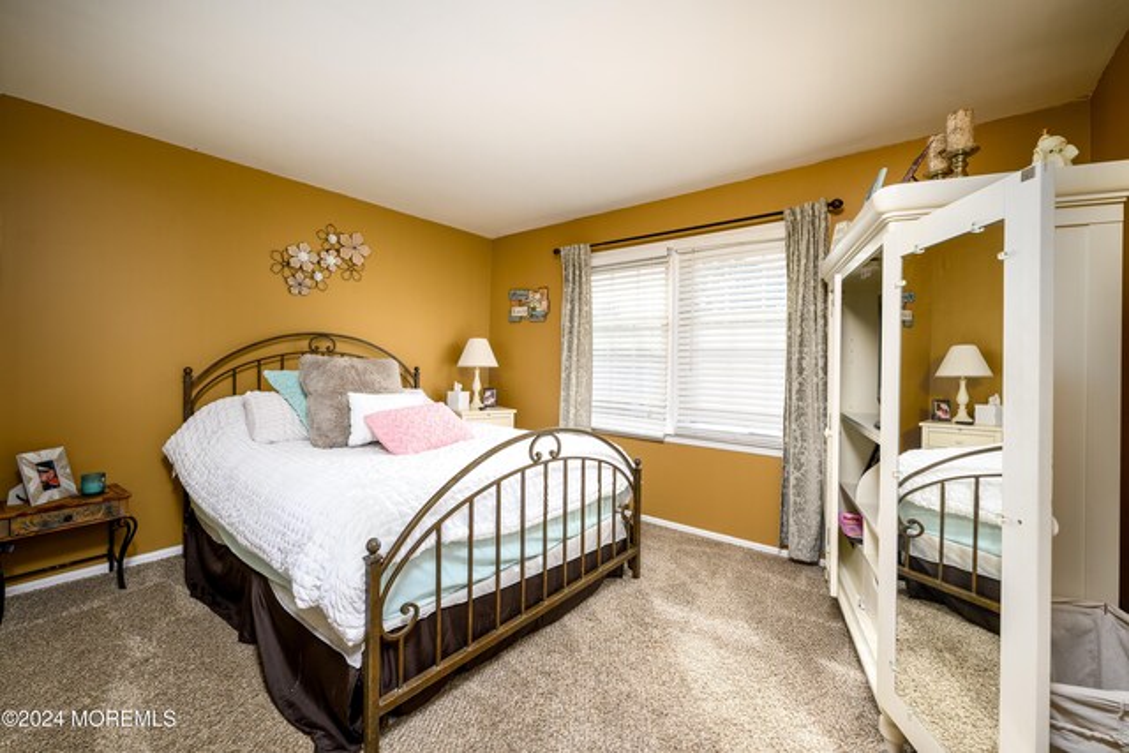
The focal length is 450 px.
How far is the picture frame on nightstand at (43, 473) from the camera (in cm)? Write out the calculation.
Edges: (39, 450), (53, 501)
Physical size ≈ 26.5 cm
Apparent size = sqrt((53 - 39)^2 + (501 - 450)^2) = 53 px
Depth = focal length * physical size / apparent size = 450 * 26.5 / 53 = 225.0 cm
